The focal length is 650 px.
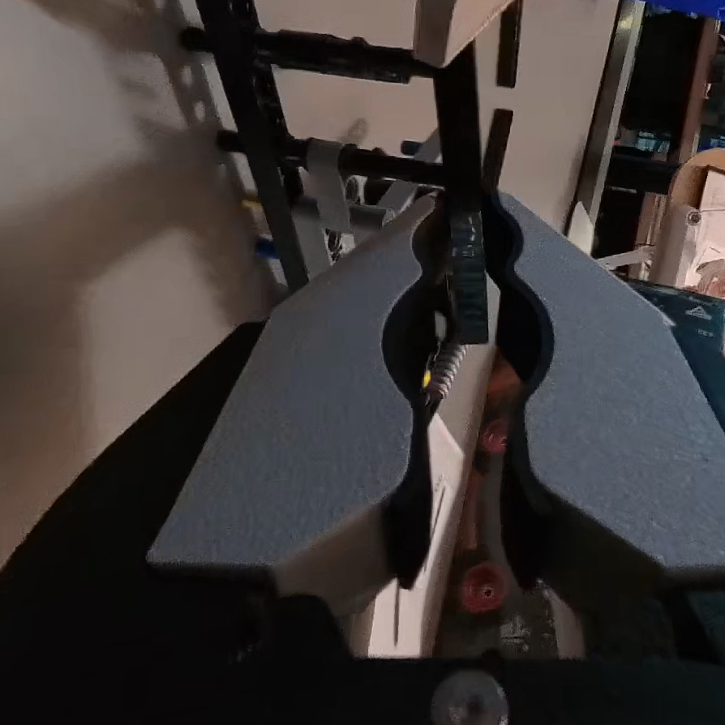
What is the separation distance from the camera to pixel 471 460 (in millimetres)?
440

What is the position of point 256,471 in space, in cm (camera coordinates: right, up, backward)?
(-1.1, -1.1, -7.8)

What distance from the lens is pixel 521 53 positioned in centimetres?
32.4

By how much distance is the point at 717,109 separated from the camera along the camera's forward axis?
5.371 feet

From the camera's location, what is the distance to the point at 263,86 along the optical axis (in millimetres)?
129

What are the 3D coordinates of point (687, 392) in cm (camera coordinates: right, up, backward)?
(4.2, -0.4, -7.9)

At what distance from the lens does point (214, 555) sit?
0.071 meters

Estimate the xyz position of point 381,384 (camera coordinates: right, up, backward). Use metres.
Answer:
(0.003, -0.002, -0.086)

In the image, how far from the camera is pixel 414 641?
38.4 cm

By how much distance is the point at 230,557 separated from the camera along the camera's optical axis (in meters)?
0.071

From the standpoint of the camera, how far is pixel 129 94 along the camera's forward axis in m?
0.127

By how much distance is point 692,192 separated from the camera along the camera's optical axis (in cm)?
49.2
